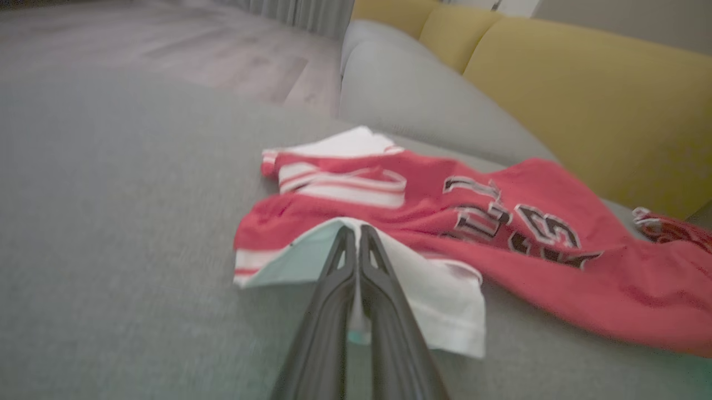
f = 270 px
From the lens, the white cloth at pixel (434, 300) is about 5 inches away.
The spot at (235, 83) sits 52 inches from the camera.
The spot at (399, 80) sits 29 inches from the camera.
